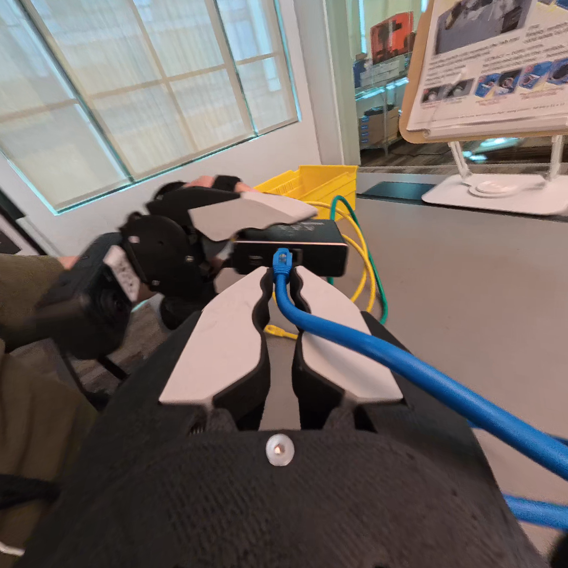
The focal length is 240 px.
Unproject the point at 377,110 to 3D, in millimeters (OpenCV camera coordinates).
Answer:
(1265, -2336, 3209)

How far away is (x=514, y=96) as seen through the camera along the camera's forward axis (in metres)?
0.354

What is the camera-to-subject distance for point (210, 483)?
0.045m

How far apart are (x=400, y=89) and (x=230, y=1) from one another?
2.485 meters

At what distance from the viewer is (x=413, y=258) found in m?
0.396

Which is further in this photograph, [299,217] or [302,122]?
[302,122]

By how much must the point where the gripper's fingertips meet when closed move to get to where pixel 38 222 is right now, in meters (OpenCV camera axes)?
(-2.121, -0.520, 1.911)

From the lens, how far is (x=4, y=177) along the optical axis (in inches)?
73.59

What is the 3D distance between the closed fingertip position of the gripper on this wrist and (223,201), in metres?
0.069

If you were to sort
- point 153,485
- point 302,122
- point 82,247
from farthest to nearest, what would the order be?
point 302,122
point 82,247
point 153,485

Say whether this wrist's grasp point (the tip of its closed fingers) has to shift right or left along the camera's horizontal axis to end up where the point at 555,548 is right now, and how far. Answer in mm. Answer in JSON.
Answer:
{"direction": "right", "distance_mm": 168}

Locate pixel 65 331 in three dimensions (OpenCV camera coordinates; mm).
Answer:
(-111, 24, 121)

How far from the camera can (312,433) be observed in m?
0.053

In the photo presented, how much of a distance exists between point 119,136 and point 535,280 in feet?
9.883

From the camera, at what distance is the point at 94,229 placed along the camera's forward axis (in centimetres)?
229.3

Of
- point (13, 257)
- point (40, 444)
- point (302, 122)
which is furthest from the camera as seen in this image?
point (302, 122)

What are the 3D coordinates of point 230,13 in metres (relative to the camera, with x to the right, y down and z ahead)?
(-0.538, -2.739, 2.415)

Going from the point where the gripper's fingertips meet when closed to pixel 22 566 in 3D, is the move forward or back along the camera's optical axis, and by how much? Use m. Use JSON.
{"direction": "back", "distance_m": 0.106}

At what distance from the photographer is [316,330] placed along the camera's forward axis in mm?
81

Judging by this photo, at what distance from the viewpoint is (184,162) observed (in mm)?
2606

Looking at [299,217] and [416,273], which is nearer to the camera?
[299,217]

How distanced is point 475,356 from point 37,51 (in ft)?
10.401

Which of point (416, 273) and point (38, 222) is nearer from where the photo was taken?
point (416, 273)

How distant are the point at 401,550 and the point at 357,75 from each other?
13.586 ft

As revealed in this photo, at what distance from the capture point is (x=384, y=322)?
12.20 inches

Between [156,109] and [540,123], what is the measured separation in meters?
2.955

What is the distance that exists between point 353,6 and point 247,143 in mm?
2396
